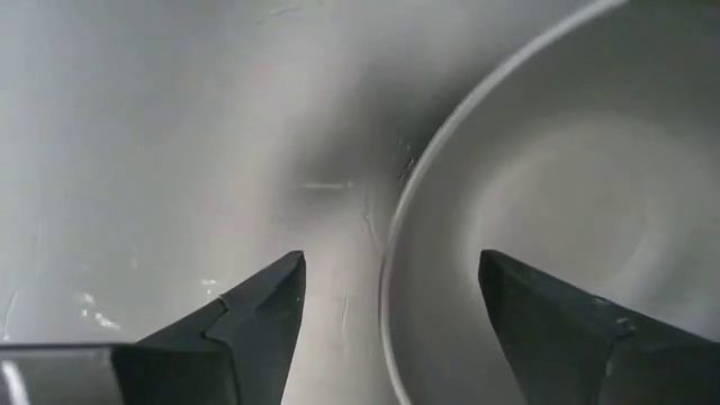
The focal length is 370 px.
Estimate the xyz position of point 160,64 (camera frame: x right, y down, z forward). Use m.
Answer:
(-0.081, -0.057, 0.145)

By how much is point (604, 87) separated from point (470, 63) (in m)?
0.046

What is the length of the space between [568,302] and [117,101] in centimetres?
17.3

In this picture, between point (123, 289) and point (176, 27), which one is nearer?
point (176, 27)

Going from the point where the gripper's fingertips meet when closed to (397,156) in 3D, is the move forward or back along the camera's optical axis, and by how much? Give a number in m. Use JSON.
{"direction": "forward", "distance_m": 0.037}

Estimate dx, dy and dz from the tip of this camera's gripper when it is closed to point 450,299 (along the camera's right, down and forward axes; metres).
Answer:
(0.026, 0.019, 0.039)

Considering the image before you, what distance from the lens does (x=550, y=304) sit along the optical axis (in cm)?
7.3

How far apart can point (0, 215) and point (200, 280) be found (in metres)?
0.094

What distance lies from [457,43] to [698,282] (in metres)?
0.134

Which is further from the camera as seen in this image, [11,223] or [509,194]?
[11,223]

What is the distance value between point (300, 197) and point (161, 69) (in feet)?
0.248

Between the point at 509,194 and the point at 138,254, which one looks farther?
the point at 138,254

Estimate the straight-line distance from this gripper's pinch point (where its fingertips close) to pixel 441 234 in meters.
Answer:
0.038

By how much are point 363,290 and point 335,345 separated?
1.21 inches

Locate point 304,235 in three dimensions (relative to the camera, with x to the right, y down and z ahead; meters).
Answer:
(-0.025, 0.013, 0.157)

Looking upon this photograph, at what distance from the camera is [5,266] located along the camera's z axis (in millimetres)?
168

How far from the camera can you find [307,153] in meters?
0.149

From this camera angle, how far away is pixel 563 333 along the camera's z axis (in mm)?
69

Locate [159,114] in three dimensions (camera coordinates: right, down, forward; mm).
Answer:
(-84, -38, 149)

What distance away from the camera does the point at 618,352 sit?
5.7cm

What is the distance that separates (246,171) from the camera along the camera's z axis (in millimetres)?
152

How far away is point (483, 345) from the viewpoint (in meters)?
0.154

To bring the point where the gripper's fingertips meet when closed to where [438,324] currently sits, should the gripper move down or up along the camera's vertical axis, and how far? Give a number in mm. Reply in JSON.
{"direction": "down", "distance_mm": 29}

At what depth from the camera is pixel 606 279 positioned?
5.82 inches

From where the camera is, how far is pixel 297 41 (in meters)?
0.140
